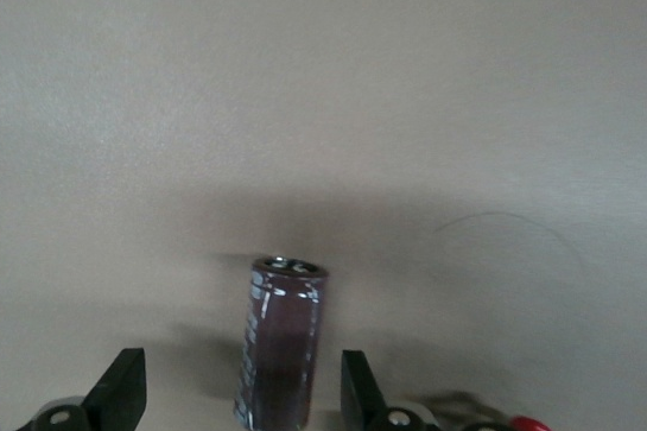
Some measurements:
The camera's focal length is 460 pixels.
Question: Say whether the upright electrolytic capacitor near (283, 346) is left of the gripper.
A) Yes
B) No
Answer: B

